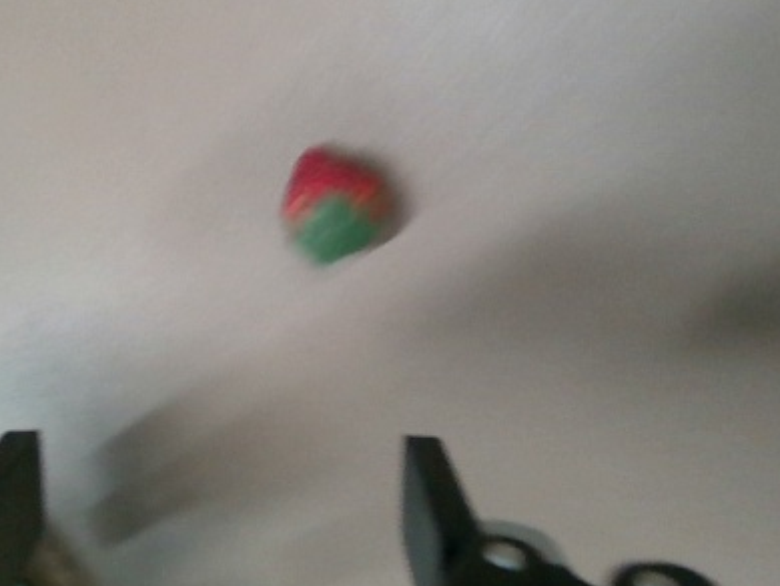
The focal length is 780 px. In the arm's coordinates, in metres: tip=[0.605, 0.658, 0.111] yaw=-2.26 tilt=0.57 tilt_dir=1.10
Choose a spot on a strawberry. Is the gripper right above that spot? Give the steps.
Strawberry: pixel (331, 203)
Going straight down, the gripper lands at: (423, 292)
Error right in the image ~ -0.030 m
Error up in the image ~ 0.028 m
Image right, in the arm's axes = (cos(yaw), sin(yaw)) = (cos(-2.26), sin(-2.26)) = (-0.636, -0.772)
Image up, in the arm's axes = (-sin(yaw), cos(yaw)) = (0.772, -0.636)
Move = error right * image right + error up * image up = -0.030 * (-0.636, -0.772) + 0.028 * (0.772, -0.636) = (0.041, 0.005) m
New position = tip + move = (0.605, 0.658) + (0.041, 0.005) = (0.646, 0.663) m
Distance to move = sqrt(0.041**2 + 0.005**2) = 0.041 m
Lined up (within 0.02 m)? 0.041 >= 0.02, so no
